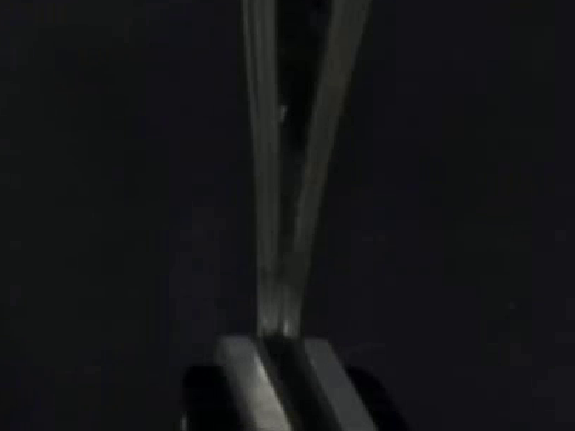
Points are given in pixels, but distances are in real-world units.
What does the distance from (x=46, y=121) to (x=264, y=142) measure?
0.049 meters

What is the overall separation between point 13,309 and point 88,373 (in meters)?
0.022

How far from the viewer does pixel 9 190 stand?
8.22 inches

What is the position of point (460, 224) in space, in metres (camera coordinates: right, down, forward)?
(0.033, 0.002, 0.214)

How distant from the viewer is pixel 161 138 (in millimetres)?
207

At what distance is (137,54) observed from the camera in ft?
0.663

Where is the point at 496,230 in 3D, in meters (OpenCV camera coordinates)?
(0.040, 0.003, 0.214)

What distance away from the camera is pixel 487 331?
220 mm

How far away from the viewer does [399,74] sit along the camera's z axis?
205 mm

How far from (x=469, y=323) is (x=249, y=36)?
77mm

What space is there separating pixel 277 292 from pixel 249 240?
2.9 centimetres

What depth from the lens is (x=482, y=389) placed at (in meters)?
0.223

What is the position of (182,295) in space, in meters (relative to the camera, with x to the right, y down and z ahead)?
(-0.022, 0.017, 0.216)

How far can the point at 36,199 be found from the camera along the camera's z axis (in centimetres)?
20.9

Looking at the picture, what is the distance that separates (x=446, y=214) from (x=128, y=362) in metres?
0.072

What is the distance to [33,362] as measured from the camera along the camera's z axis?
0.721 ft

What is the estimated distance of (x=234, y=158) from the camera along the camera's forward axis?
209 millimetres

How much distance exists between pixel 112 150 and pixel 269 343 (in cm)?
6.1
